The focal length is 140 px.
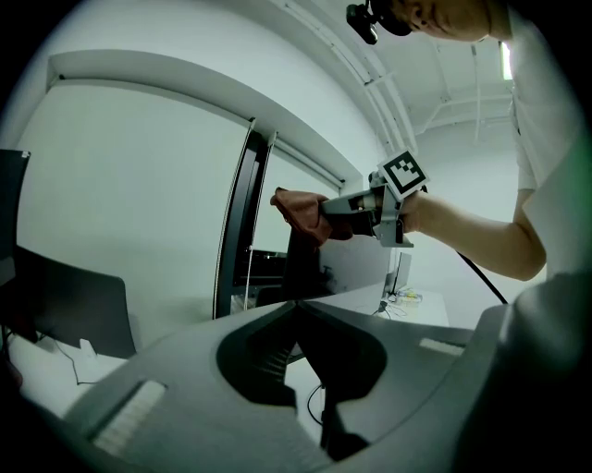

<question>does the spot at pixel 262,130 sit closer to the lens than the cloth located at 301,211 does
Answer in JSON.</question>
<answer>{"value": false}</answer>
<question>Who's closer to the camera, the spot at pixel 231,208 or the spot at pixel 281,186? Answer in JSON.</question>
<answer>{"value": "spot at pixel 231,208"}</answer>
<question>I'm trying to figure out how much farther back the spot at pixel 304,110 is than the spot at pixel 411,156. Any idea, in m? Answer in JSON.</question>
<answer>{"value_m": 0.451}</answer>
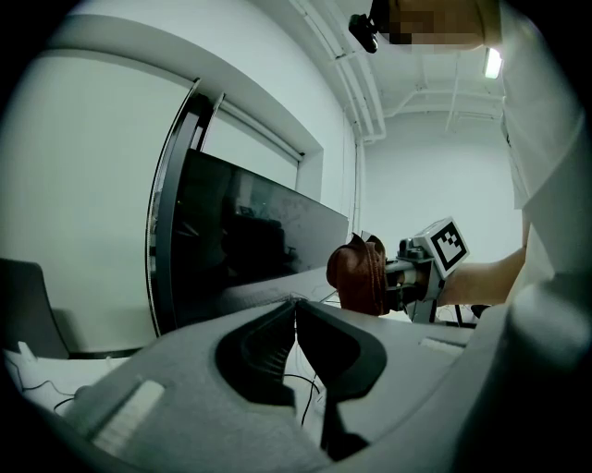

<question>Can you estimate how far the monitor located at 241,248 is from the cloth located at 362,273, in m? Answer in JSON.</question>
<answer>{"value_m": 0.188}</answer>
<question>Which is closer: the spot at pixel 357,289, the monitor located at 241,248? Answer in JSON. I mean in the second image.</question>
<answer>{"value": "spot at pixel 357,289"}</answer>
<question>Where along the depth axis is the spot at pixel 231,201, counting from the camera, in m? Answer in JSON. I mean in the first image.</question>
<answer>{"value_m": 0.620}</answer>
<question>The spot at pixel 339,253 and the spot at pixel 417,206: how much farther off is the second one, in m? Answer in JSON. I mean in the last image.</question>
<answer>{"value_m": 1.349}</answer>
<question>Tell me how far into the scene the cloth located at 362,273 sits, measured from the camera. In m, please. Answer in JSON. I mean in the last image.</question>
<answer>{"value_m": 0.163}</answer>
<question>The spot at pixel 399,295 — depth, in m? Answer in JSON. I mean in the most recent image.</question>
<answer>{"value_m": 0.179}</answer>
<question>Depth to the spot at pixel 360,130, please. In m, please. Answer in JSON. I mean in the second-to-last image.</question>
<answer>{"value_m": 1.117}</answer>
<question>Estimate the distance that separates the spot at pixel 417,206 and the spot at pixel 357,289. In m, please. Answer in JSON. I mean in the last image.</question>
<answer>{"value_m": 2.184}</answer>
